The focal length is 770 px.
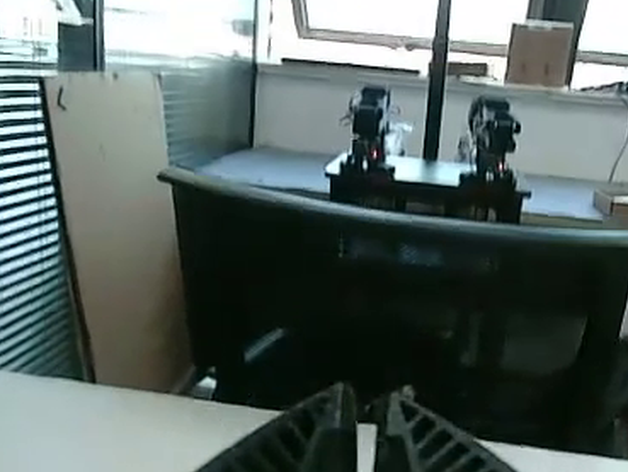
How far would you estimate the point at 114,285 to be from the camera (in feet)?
4.810

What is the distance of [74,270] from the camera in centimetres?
133.0

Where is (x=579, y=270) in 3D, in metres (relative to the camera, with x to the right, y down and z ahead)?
(0.235, 0.030, 0.659)

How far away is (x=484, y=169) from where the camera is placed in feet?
4.414

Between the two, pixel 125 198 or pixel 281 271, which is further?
pixel 125 198

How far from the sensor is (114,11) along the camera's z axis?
1519mm

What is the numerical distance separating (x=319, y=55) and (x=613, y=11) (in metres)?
0.883

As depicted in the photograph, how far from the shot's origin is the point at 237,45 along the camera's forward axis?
7.154ft

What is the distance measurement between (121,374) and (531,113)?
4.426 feet

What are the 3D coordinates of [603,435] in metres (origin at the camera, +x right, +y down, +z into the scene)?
(0.316, 0.218, 0.801)

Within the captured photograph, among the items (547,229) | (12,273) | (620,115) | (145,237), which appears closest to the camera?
(547,229)

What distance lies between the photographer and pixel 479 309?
0.713m

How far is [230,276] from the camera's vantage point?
797 mm

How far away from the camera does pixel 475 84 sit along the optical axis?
2148mm

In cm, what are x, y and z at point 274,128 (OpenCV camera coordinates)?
(-11.4, -31.9, 234.6)

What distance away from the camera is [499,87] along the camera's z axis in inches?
84.37

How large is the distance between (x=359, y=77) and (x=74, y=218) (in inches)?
44.92

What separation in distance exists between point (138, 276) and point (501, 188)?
2.414 ft

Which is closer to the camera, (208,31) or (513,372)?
(513,372)

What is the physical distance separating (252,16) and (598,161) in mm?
1073

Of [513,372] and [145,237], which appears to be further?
[145,237]

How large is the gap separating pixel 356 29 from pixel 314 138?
37.5 centimetres

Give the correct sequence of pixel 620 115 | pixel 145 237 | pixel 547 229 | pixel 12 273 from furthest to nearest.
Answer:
pixel 620 115, pixel 145 237, pixel 12 273, pixel 547 229
